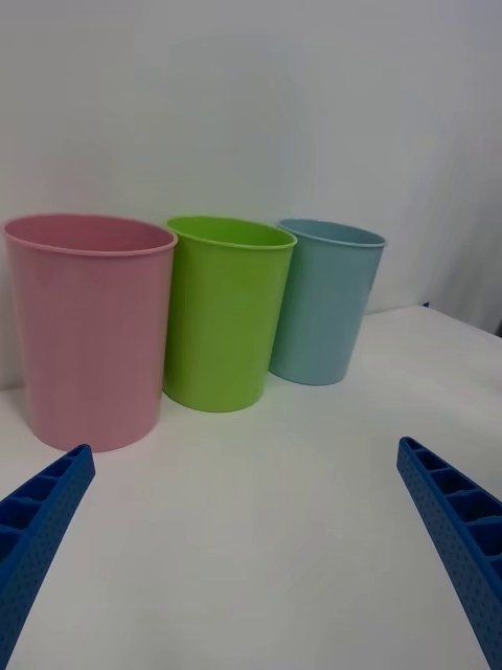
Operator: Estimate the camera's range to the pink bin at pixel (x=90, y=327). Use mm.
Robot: Approx. 379 millimetres.
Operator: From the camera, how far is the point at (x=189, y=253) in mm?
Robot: Approx. 461 millimetres.
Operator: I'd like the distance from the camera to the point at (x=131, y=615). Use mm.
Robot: Approx. 294 millimetres.
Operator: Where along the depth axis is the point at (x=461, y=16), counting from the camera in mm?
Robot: Approx. 728 millimetres.
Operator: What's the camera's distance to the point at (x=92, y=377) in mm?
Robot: Approx. 402 millimetres.
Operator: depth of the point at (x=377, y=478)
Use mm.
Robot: Approx. 456 millimetres.
